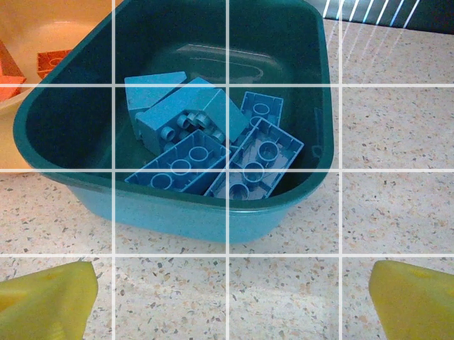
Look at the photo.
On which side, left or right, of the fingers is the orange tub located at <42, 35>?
left
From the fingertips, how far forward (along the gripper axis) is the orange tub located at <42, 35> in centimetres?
28.1
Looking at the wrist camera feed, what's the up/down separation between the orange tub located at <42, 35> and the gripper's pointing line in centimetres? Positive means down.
-7.4
